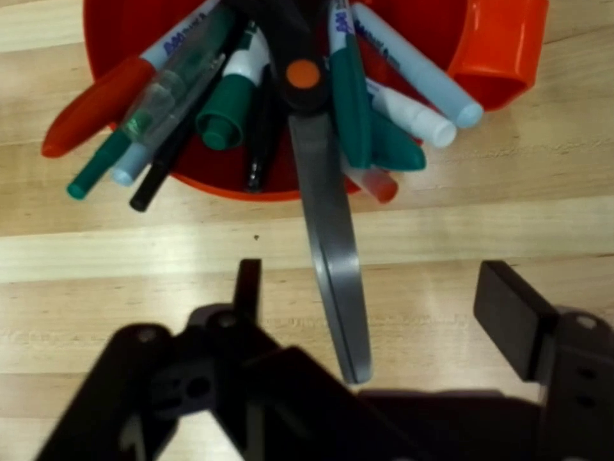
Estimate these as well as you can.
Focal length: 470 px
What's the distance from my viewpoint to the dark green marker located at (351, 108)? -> Estimated at 14.3 cm.
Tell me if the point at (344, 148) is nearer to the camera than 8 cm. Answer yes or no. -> No
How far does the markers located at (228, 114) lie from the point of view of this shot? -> Roughly 16.1 cm from the viewpoint.
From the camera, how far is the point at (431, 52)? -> 16.7 cm or so.
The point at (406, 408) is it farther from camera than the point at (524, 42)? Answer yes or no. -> No
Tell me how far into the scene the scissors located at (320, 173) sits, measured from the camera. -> About 14.5 cm from the camera.
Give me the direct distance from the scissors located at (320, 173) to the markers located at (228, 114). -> ~4.2 cm
